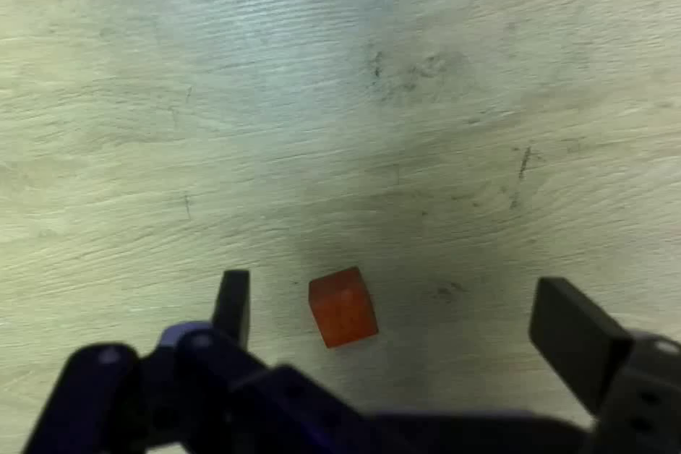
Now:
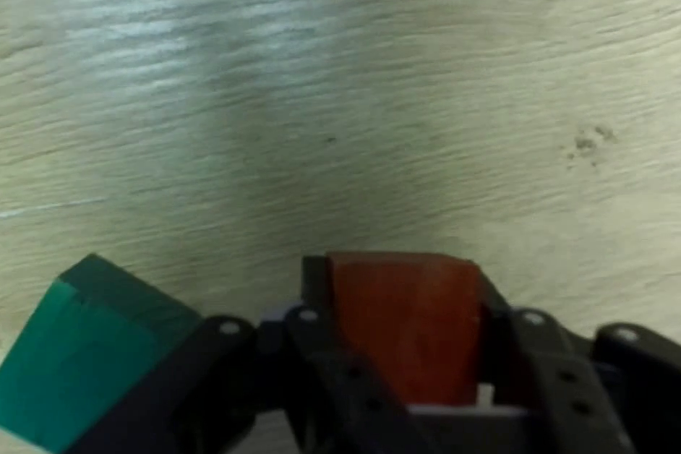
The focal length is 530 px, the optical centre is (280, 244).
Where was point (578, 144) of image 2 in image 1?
[439, 292]
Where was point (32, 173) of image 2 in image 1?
[145, 294]
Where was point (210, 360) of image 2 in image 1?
on the gripper
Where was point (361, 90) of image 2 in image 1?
[312, 260]
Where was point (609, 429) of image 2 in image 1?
on the gripper
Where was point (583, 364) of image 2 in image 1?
on the gripper
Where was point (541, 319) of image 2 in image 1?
on the gripper
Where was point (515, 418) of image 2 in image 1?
on the gripper
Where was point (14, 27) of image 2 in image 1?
[137, 228]
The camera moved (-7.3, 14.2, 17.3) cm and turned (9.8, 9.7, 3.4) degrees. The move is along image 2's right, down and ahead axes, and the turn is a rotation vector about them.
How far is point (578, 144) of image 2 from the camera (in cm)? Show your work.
In image 1: (439, 292)
Lens distortion: small
Corrected for the turn = (439, 292) rotated by (-9.8, -9.7, -3.4) degrees = (353, 375)
Disparity in y = 375 - 144 = 231 px
Pixels from centre = 375 - 244 = 131 px
Depth = (focal length * move down - pixels from centre * move ahead) / disparity = (530 * 14.2 - 131 * 17.3) / 231 = (7526 - 2266.3) / 231 = 5259.7 / 231 = 22.8 cm
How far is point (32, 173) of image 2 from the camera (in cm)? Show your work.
In image 1: (145, 294)
Lens distortion: small
Corrected for the turn = (145, 294) rotated by (-9.8, -9.7, -3.4) degrees = (44, 406)
Disparity in y = 406 - 173 = 233 px
Pixels from centre = 406 - 244 = 162 px
Depth = (focal length * move down - pixels from centre * move ahead) / disparity = (530 * 14.2 - 162 * 17.3) / 233 = (7526 - 2802.6) / 233 = 4723.4 / 233 = 20.3 cm
